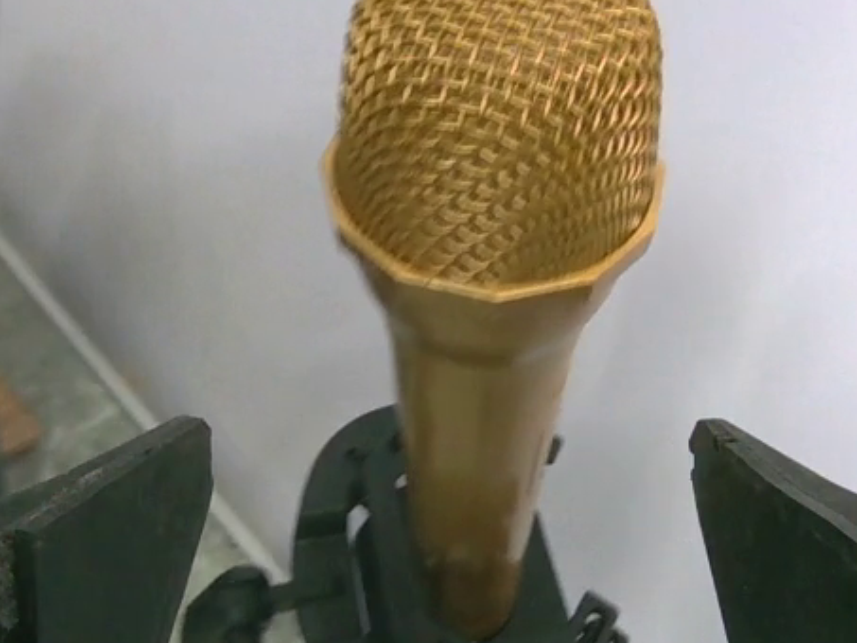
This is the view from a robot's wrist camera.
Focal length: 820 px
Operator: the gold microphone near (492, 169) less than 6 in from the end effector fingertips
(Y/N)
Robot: Y
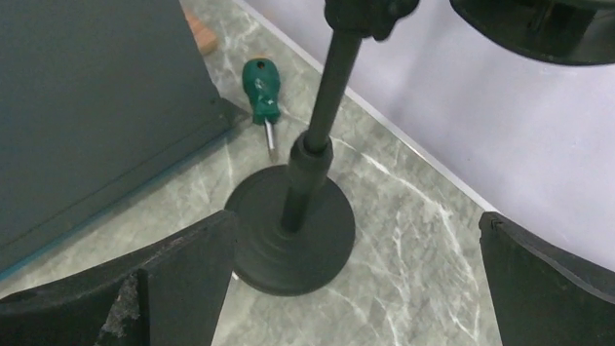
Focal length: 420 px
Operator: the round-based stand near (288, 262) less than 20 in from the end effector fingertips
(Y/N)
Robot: Y
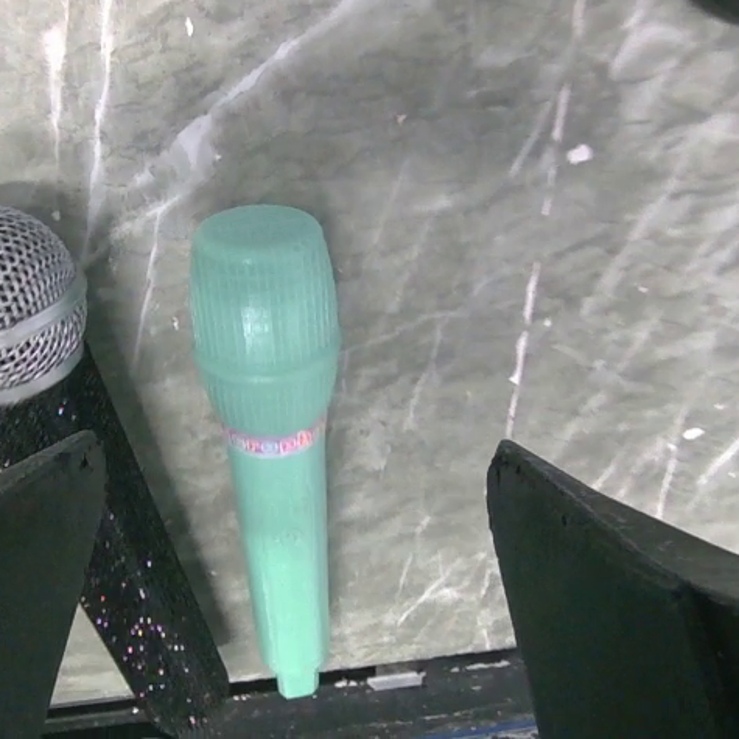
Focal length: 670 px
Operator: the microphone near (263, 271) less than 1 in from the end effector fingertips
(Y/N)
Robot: N
